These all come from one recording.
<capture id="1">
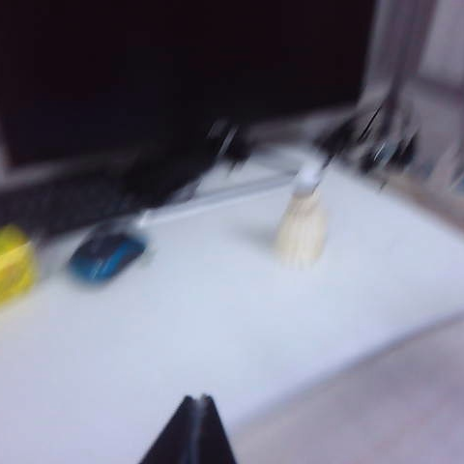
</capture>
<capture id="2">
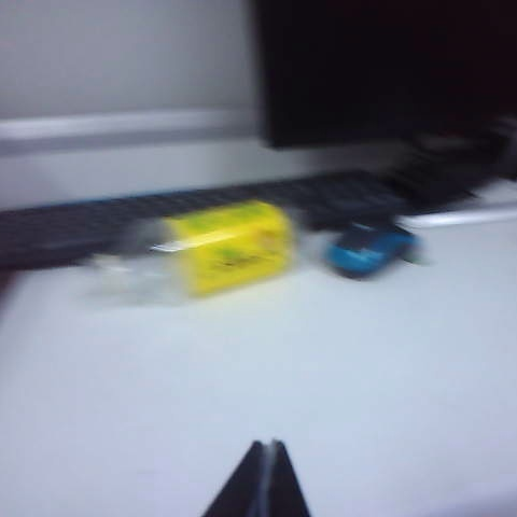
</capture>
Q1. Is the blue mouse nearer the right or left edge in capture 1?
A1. left

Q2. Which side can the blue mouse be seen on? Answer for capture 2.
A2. right

